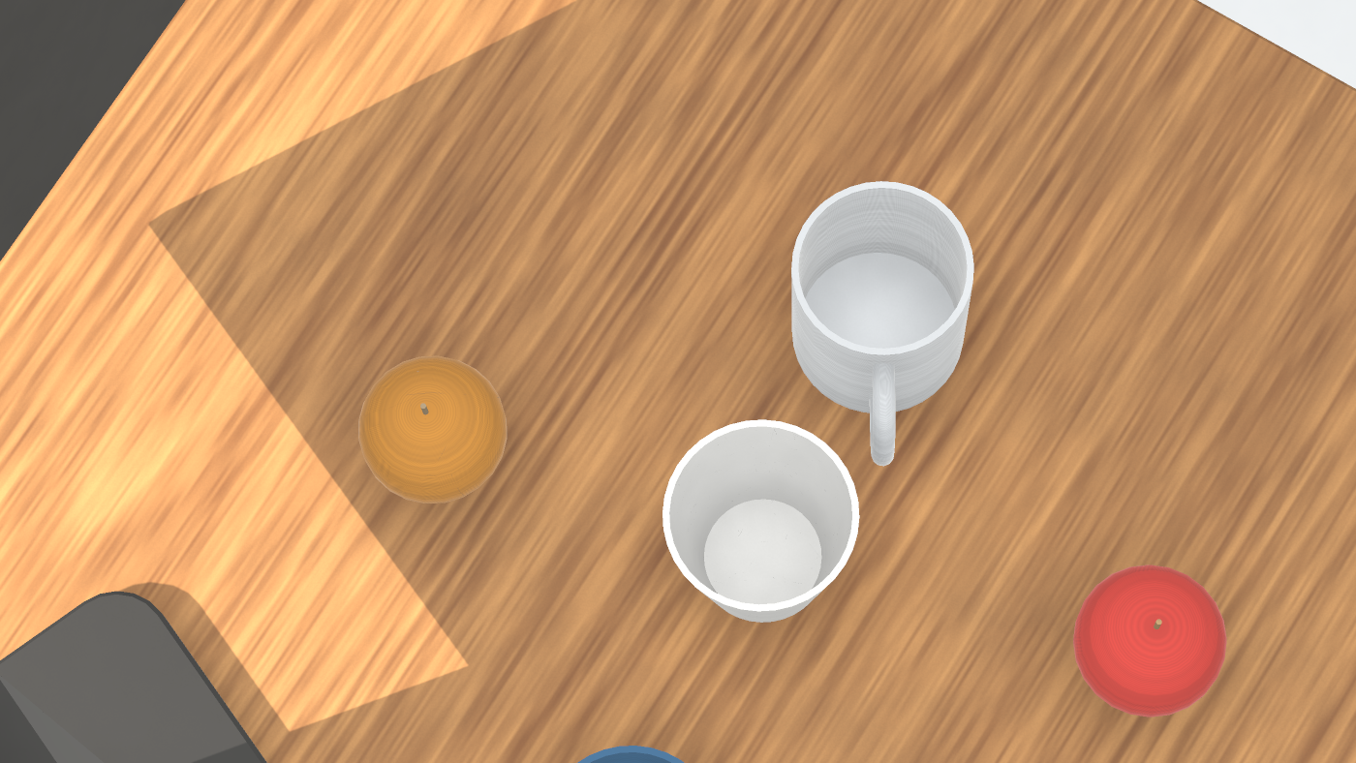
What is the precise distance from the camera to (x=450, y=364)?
1.54m

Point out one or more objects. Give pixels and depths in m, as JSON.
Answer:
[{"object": "cup", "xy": [760, 518], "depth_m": 1.559}]

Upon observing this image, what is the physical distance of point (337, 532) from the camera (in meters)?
1.57

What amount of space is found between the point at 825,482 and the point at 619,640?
4.88 inches

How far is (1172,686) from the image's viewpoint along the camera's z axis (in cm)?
148.4

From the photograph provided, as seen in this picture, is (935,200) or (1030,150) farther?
(1030,150)

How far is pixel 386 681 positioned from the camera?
60.99 inches

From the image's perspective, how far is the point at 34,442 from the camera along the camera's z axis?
1.58 meters

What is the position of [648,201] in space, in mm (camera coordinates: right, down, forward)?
(-14, -84, 1606)

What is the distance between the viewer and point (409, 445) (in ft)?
4.98

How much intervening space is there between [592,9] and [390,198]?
133mm

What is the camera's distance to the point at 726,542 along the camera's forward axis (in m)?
1.56

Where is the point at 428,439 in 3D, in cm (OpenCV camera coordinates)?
(-11.0, 2.5, 151.7)

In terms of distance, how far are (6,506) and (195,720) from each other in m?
0.14

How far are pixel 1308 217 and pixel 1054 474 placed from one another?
0.562ft

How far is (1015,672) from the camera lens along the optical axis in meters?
1.54
